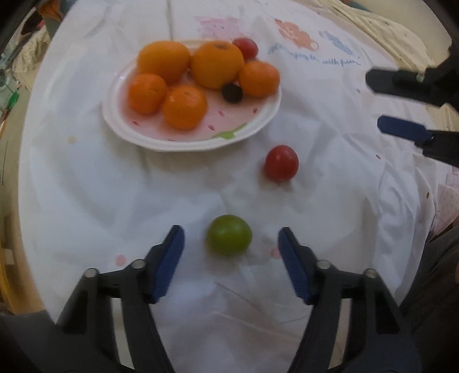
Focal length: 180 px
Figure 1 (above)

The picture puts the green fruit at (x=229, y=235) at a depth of 11.9 cm.
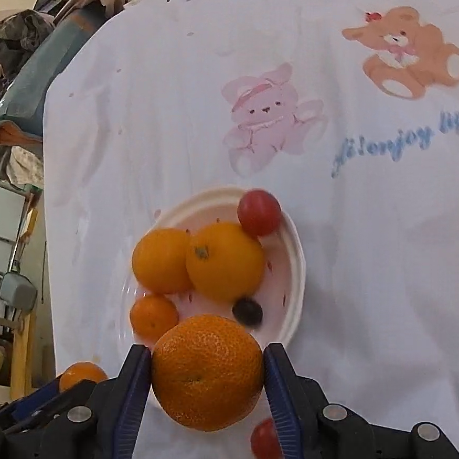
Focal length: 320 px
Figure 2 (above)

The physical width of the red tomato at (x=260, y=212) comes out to 3.2 cm.
